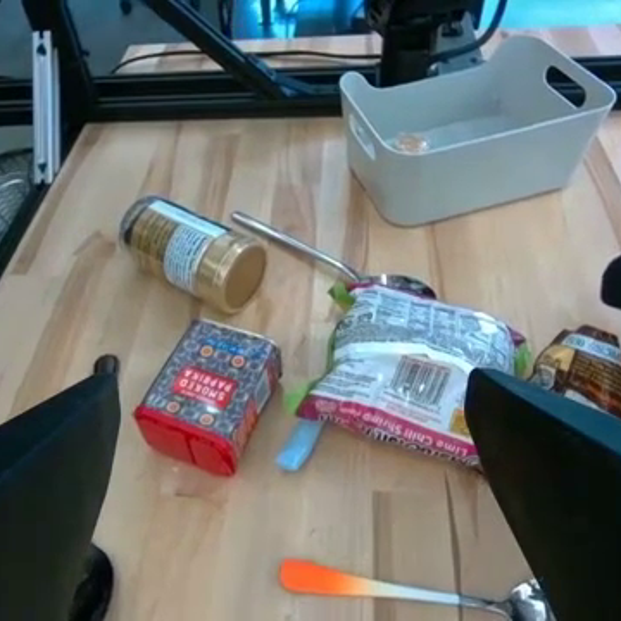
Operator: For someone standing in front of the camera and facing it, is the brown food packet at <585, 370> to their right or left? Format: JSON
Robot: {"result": "left"}
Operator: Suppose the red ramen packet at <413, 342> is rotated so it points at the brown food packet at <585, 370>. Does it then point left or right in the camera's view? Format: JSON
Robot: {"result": "right"}
